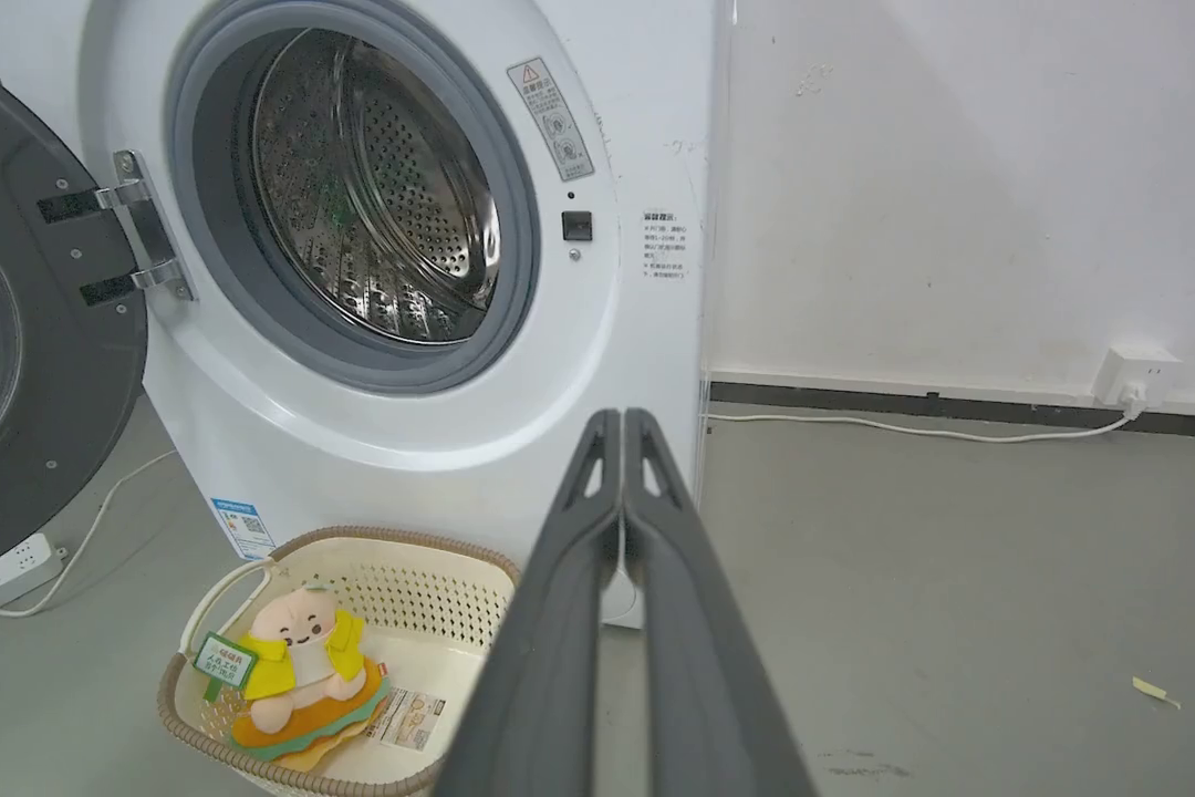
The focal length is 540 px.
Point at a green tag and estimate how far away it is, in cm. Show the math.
Position in the image: (226, 662)
Endpoints: (195, 659), (244, 683)
Size in the image = √((244 − 195)² + (683 − 659)²) = 55 px
True size ≈ 5.0 cm
Distance = focal length × true size / size in the image = 540 × 5.0 / 55 = 49.1 cm
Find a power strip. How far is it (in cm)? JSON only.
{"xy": [23, 568], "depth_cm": 73.6}
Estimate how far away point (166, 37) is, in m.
0.40
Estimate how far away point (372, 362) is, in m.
0.54
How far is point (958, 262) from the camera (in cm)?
82.3
